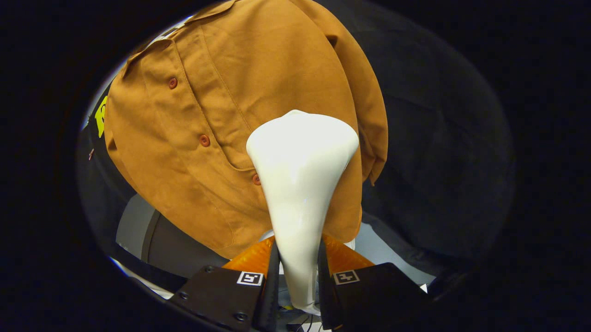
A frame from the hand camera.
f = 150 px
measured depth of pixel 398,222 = 51.8 cm
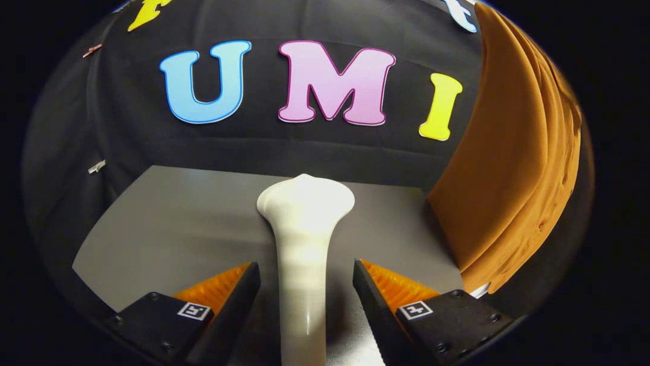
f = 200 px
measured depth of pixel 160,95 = 43.2 cm
